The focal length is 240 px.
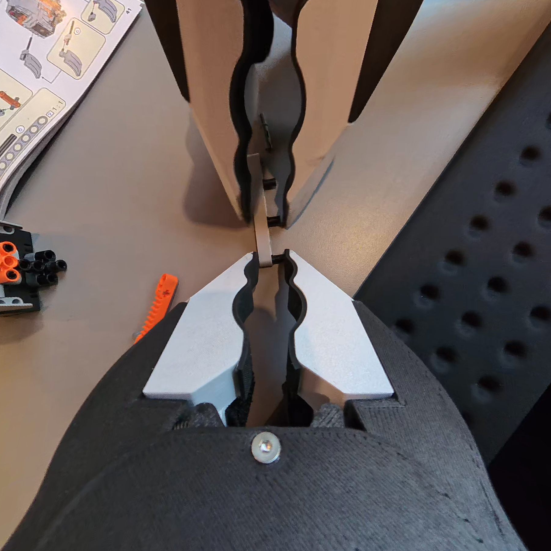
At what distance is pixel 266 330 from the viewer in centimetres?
15.4

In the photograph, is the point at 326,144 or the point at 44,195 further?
the point at 44,195

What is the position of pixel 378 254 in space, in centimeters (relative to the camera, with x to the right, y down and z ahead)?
(6.3, -1.3, 15.0)

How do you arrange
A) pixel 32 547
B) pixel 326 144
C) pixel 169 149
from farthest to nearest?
pixel 169 149 → pixel 326 144 → pixel 32 547

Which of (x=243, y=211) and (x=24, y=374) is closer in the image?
(x=243, y=211)

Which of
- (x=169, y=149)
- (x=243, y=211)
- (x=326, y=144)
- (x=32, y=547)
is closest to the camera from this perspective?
(x=32, y=547)

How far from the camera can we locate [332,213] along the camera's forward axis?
0.507 ft

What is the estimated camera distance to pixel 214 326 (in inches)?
3.32

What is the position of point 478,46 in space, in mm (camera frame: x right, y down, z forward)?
(123, -139, 150)

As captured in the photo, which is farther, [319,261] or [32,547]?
[319,261]

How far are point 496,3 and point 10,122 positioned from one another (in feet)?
1.065

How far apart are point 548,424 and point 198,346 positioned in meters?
0.187

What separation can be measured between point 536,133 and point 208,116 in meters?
0.162

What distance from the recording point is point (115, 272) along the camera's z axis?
16.6 cm

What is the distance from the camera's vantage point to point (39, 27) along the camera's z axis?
0.177 meters

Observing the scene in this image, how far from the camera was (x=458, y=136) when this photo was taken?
14.9 centimetres

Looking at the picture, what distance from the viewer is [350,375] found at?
0.068 metres

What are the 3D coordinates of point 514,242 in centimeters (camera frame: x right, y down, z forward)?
(12.0, -1.7, 12.4)

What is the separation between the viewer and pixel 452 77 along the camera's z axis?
0.151 metres

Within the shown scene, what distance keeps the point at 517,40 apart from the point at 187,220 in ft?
0.749

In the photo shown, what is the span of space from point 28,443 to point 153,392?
191mm

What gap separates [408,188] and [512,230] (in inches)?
2.17

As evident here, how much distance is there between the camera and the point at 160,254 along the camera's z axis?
16.4 cm
